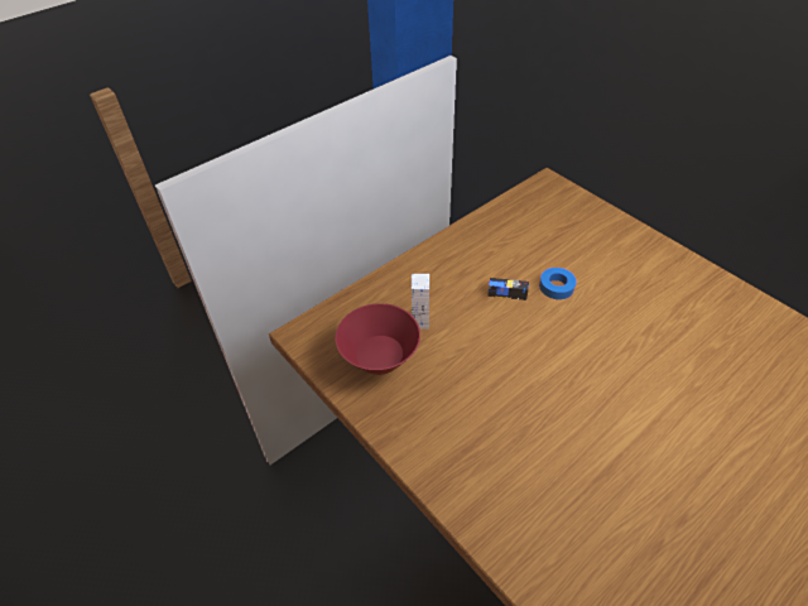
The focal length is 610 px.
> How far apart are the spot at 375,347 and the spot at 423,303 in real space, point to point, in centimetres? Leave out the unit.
11
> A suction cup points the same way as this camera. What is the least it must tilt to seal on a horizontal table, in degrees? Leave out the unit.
42
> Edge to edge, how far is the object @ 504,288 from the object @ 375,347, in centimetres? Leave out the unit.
16
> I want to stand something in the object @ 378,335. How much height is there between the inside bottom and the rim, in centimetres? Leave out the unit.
5
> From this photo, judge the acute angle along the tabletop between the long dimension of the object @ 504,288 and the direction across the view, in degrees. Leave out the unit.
10
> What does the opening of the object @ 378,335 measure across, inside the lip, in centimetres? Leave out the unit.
13
